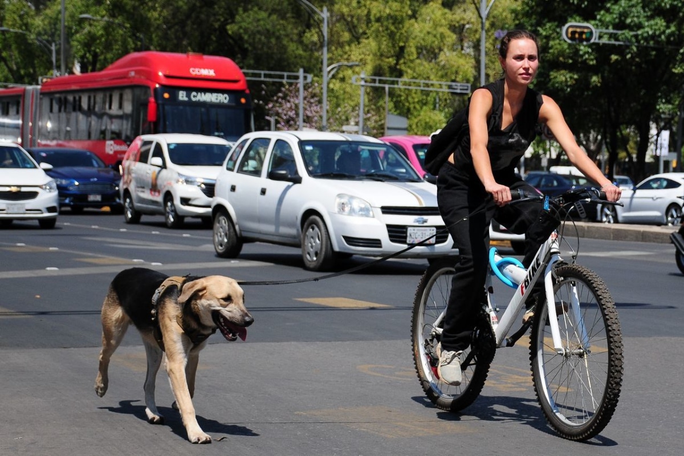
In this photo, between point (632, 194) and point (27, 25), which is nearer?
point (632, 194)

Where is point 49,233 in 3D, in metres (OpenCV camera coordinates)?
(-5.15, 0.11, 20.83)

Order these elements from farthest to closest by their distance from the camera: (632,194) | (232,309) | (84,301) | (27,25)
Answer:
1. (27,25)
2. (632,194)
3. (84,301)
4. (232,309)

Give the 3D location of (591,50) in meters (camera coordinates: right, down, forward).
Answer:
(8.58, -6.11, 40.72)

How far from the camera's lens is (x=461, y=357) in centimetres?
617

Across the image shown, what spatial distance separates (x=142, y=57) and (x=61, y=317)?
2253 cm

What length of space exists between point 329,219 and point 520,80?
27.5ft

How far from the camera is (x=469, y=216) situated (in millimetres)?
5805

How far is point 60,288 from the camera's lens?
12.0 meters

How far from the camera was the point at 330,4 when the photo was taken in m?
65.8

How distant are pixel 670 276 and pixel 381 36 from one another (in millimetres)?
46849

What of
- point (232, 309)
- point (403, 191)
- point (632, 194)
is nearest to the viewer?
point (232, 309)

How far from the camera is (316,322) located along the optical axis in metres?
9.74

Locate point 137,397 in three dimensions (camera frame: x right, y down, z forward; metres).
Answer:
(-1.12, 0.93, 6.50)

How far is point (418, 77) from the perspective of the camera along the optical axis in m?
60.1

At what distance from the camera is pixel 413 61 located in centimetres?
6059

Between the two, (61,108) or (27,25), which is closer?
(61,108)

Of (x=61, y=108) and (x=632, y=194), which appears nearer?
(x=632, y=194)

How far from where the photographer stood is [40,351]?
803cm

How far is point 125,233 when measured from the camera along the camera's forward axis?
2144 centimetres

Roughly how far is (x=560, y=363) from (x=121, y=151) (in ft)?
96.9

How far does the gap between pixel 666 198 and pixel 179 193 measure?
13.0 meters

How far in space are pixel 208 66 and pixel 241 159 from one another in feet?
50.1
